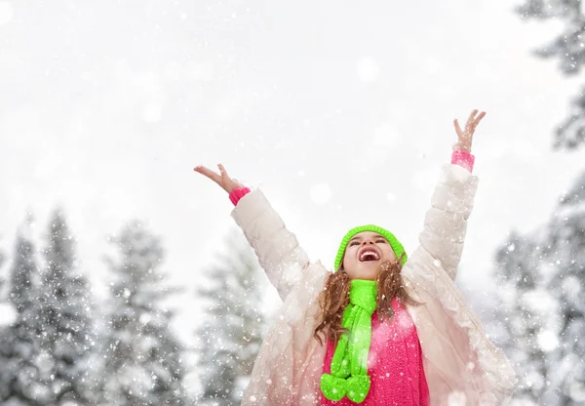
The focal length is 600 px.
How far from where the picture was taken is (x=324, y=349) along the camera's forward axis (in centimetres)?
385

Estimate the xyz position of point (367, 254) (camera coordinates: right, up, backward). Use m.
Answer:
(0.54, -0.37, -4.29)

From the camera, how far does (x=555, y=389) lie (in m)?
7.67

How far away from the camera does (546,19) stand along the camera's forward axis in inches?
250

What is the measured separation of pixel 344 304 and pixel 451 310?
692mm

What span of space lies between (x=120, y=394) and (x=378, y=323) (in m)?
11.4

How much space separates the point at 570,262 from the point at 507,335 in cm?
658

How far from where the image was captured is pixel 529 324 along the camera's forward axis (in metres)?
11.4

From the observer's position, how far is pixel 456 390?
364cm

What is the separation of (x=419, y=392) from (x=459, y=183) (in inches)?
57.4

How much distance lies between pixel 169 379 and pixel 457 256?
1069 cm

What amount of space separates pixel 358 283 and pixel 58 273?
11.6 meters

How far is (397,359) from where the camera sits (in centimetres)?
364

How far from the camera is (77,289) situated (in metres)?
13.8

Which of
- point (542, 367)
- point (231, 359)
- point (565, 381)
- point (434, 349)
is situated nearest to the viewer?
point (434, 349)

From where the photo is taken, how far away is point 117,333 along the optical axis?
1361 centimetres

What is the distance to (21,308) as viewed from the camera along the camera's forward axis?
44.8 feet

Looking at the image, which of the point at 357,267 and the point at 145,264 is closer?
the point at 357,267

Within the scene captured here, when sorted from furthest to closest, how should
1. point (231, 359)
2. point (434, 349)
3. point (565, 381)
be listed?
point (231, 359) → point (565, 381) → point (434, 349)

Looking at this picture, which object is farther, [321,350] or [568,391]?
[568,391]

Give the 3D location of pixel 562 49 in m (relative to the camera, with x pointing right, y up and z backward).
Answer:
(2.82, 1.60, -6.23)

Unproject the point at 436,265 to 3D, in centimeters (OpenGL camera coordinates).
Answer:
(97, -42, -403)

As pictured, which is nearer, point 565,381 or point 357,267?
point 357,267
